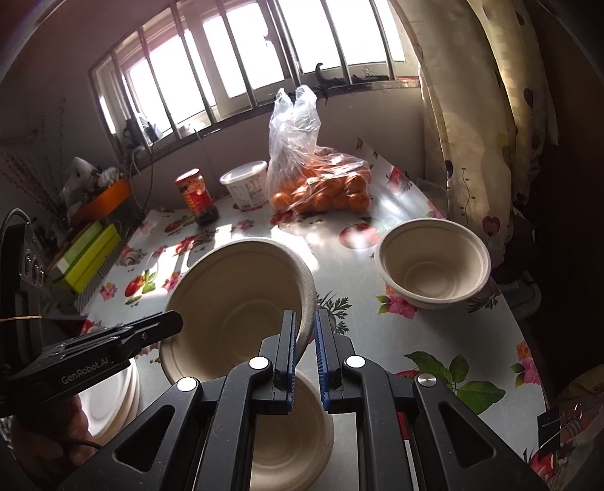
The distance between the camera and the surface at [269, 243] comes out to 17 cm.
From where the picture was taken, the surface at [433, 273] is about 25 cm away.
The distance between the camera and the surface at [257, 317] comes out to 19 cm.
Between the surface at [241, 93] and the surface at [367, 435], the one closer to the camera is the surface at [367, 435].
The camera is separated from the surface at [438, 262] by 25 cm.
Seen from the camera, the surface at [464, 161] lies at a depth of 35 cm.
